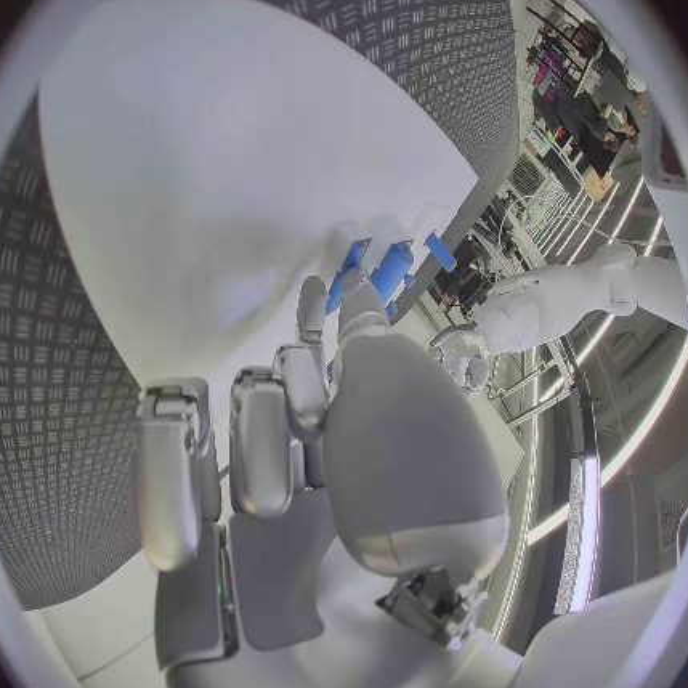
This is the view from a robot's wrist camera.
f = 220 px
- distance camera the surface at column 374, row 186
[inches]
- It's 4.4 inches away.
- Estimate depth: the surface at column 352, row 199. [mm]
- The surface at column 352, row 199 sits about 106 millimeters away.
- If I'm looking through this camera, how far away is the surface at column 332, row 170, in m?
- Roughly 0.083 meters.
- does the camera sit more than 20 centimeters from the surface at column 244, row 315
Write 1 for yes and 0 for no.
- 0
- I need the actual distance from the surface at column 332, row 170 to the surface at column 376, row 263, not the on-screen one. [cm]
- Around 6.9 centimeters, point to point.
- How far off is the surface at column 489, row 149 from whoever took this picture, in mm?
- Around 212 millimeters.
